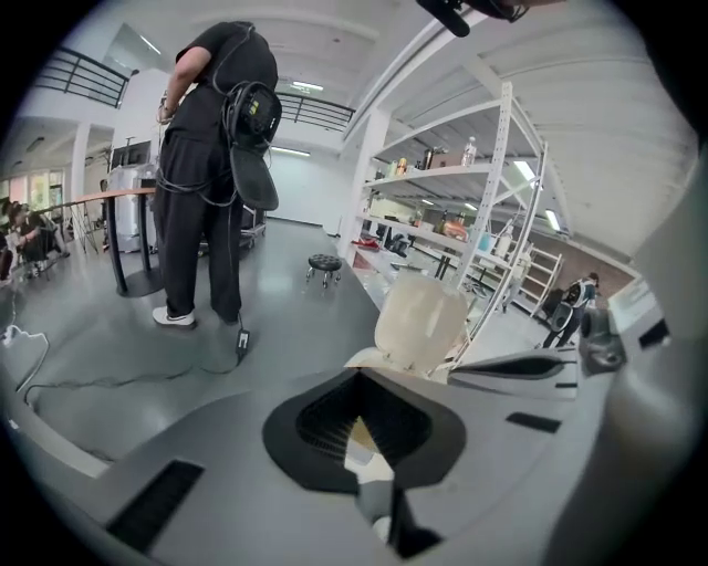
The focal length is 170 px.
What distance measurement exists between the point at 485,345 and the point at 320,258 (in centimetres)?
230.1

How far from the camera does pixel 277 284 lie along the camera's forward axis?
1.388 m

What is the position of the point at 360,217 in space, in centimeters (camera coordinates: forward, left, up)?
(230.9, -4.8, 96.2)

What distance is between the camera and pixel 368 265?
2.748 meters

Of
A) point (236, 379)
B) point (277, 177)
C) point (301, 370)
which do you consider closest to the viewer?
point (236, 379)

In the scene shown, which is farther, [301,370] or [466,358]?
[466,358]

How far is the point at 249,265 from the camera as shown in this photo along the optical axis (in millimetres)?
1579

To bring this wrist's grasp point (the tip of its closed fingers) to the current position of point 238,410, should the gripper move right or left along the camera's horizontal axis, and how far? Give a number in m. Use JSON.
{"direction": "left", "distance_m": 0.062}

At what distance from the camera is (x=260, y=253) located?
1.946 m

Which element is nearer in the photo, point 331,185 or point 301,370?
point 301,370

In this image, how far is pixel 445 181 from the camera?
991mm

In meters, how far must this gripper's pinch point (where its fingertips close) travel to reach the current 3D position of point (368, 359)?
0.320

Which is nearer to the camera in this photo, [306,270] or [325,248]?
[306,270]

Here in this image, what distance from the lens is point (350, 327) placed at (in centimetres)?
112.1

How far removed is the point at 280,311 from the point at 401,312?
0.956 metres

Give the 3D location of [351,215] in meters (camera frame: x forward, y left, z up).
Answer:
(2.322, 0.080, 1.003)

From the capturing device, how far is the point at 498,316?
9.417 feet

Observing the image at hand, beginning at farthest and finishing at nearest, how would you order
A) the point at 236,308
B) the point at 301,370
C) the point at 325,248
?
the point at 325,248 > the point at 236,308 > the point at 301,370

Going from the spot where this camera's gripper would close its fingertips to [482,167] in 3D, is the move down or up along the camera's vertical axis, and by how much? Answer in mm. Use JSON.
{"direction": "up", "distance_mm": 626}

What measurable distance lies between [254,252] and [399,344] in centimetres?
215.5

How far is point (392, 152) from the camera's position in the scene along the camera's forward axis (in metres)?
1.578

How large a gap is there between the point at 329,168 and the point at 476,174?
4.970 metres

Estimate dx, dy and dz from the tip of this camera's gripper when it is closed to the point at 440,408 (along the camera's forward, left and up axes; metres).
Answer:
(-0.052, -0.028, 0.000)

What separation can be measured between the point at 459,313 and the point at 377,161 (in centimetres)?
243.1

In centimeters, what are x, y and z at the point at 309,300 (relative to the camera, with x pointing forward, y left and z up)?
(130.5, 38.0, -13.0)

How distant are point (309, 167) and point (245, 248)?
12.238 ft

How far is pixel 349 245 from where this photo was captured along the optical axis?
96.76 inches
